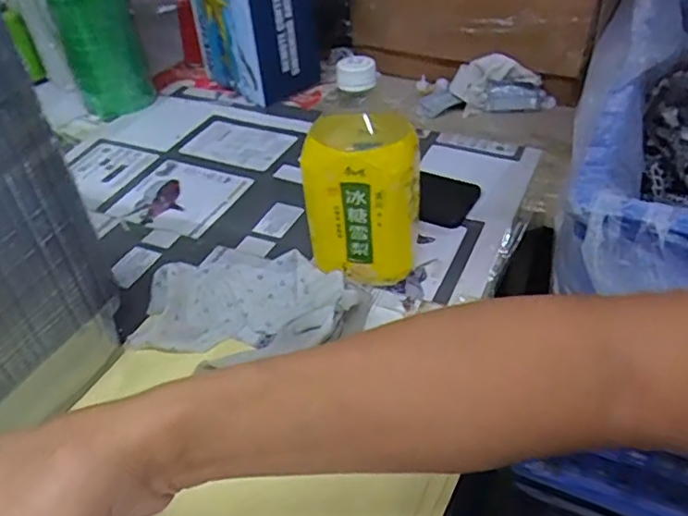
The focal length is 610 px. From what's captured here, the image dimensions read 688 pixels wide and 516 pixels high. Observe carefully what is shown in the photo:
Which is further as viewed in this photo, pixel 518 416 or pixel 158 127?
pixel 158 127

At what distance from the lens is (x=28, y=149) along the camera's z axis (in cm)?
38.2

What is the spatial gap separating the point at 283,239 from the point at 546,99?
442 mm

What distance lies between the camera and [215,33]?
0.867 metres

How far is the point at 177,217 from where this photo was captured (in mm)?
675

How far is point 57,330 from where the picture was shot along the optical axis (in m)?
0.445

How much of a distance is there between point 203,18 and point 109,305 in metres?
0.539

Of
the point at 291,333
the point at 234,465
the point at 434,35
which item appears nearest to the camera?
the point at 234,465

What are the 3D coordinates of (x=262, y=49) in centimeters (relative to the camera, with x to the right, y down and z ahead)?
(-11.1, -28.3, 82.2)

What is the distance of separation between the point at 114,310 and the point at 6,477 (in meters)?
0.267

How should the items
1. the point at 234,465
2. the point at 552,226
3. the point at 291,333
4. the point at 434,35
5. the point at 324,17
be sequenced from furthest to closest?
the point at 324,17, the point at 434,35, the point at 552,226, the point at 291,333, the point at 234,465

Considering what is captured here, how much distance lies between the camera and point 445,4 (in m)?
0.782

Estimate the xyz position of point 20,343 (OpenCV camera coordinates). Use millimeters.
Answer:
(-222, 59, 417)

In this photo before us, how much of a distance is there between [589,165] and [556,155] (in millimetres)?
228

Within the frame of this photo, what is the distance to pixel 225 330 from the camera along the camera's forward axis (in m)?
0.536

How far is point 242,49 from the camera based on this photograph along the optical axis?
2.751 feet

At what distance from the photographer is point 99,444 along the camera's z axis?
24.8 cm

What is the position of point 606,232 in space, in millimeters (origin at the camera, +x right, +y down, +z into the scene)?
(212, -21, 490)

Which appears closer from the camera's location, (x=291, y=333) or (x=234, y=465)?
(x=234, y=465)

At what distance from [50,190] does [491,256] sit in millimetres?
405

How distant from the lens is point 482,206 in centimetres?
65.9

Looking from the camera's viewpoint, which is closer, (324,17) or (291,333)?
(291,333)

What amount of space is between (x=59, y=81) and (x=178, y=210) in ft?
1.378
